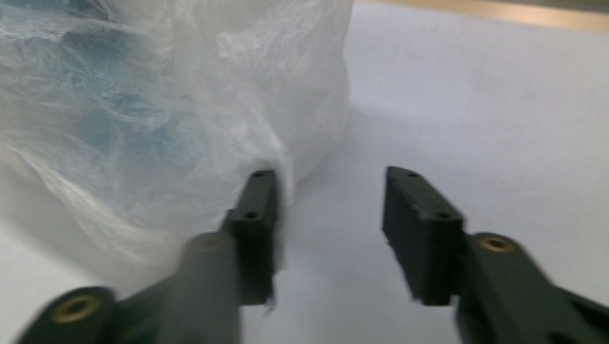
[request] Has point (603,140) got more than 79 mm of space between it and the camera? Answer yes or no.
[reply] Yes.
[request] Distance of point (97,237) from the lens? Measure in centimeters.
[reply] That's 16.7 cm.
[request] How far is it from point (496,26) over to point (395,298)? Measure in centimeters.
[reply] Close to 25.5 cm.
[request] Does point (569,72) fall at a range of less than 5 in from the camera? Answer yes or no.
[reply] No.
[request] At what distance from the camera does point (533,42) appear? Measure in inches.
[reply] 9.7 in, roughly.
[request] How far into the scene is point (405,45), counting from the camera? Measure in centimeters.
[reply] About 26.3 cm from the camera.
